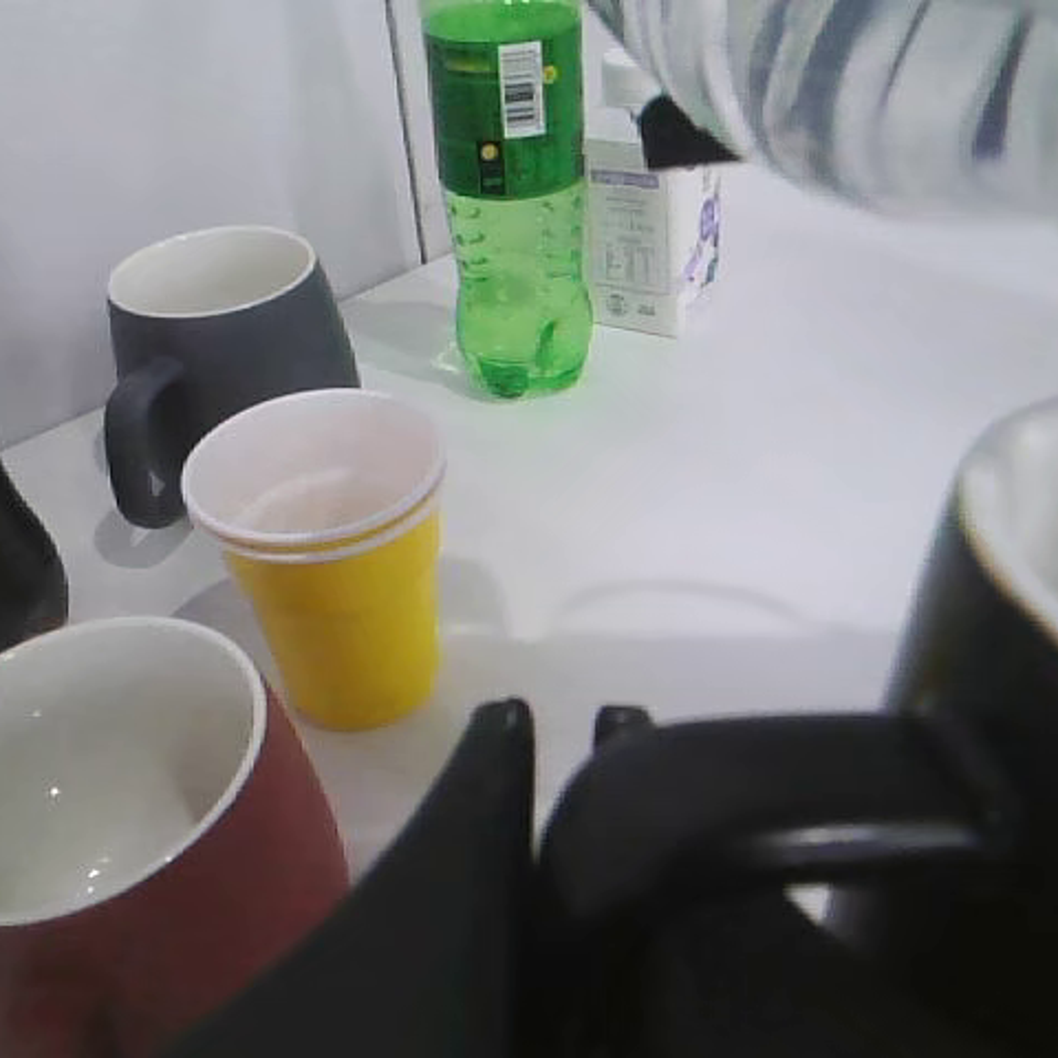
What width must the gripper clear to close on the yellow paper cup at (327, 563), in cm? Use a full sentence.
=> A grasp on the yellow paper cup at (327, 563) requires a jaw opening of about 6 cm.
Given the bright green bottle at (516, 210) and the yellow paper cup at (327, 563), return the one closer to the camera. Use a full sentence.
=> Of the bright green bottle at (516, 210) and the yellow paper cup at (327, 563), the shallower in depth is the yellow paper cup.
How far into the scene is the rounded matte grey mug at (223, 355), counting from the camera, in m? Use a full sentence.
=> From where the picture was taken, the rounded matte grey mug at (223, 355) is about 0.38 m away.
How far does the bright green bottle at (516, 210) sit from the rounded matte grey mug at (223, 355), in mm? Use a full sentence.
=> The distance of the rounded matte grey mug at (223, 355) from the bright green bottle at (516, 210) is about 130 mm.
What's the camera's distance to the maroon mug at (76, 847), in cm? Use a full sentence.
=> Seen from the camera, the maroon mug at (76, 847) lies at a depth of 26 cm.
